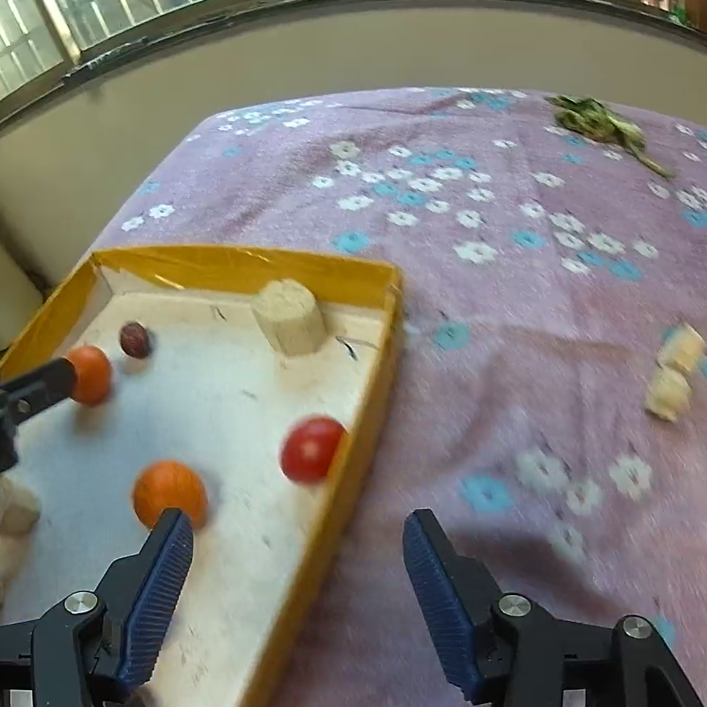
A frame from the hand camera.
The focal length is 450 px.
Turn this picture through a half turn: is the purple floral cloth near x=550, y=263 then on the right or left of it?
left

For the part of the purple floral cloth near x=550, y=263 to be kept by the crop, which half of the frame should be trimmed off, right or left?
left

